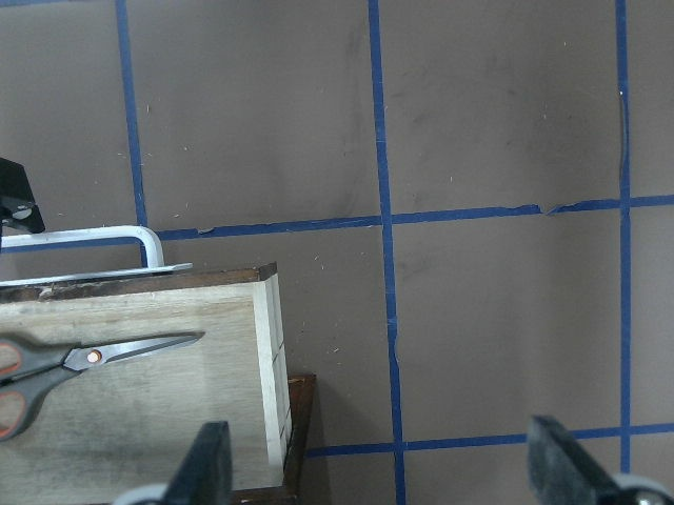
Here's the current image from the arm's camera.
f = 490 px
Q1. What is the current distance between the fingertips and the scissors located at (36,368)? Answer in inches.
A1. The gap from the gripper tips to the scissors located at (36,368) is around 12.5 inches.

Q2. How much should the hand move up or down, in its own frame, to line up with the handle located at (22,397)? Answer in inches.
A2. The up/down move of the end effector in its own frame that lines it up with the handle located at (22,397) is 2.8 inches down.

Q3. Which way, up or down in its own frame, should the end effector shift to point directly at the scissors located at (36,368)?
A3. In the gripper's frame, pointing straight at the scissors located at (36,368) requires the gripper to move down.

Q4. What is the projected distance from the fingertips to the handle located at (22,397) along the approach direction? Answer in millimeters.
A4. Depth-wise, along the approach, the handle located at (22,397) lies in front of the fingers by 200 millimeters.

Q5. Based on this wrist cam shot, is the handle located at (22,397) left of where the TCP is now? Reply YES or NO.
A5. YES

